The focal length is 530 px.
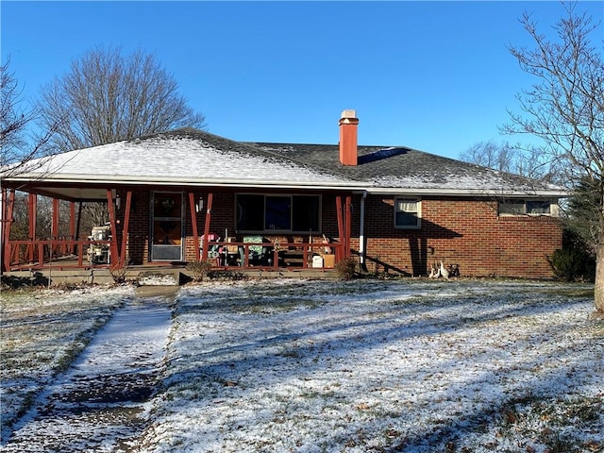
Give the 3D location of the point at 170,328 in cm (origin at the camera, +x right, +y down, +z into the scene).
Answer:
(-201, 156, 806)

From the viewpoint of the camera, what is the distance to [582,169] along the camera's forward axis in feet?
27.4

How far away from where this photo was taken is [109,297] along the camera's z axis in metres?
10.9

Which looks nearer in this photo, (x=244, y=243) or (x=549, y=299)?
(x=549, y=299)

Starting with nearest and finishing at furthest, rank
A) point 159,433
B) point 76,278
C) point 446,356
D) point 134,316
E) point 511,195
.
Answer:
point 159,433 < point 446,356 < point 134,316 < point 76,278 < point 511,195

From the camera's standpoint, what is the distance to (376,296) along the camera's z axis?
35.6 ft

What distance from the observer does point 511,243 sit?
52.5ft

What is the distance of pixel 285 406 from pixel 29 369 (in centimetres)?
313

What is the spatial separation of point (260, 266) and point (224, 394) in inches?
355

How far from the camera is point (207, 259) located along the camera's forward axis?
44.0ft

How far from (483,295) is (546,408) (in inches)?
259

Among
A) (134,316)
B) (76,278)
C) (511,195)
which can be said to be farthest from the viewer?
(511,195)

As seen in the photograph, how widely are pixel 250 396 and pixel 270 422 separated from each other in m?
0.64

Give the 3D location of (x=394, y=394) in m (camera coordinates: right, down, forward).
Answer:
(0.89, 1.62, 5.07)

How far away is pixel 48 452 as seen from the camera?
401cm

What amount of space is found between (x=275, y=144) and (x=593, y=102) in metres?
14.4

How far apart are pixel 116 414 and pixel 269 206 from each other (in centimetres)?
1106

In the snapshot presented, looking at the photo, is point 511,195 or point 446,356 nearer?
point 446,356

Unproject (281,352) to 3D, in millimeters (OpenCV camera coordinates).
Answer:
(-254, 1577, 6617)

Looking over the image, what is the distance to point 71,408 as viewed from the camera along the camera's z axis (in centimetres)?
495

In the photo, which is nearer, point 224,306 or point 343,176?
point 224,306

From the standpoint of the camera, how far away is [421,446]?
13.2 ft

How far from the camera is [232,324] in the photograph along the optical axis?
8156mm
